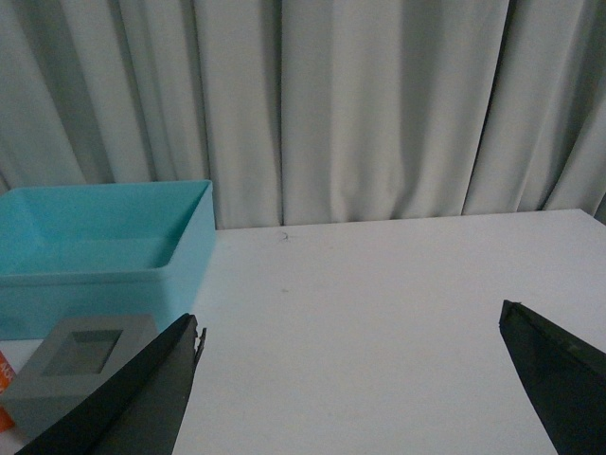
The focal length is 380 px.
Query: Fingertips to the square-recess cube @ [85, 350]: how far in inches?
Result: 13.4 inches.
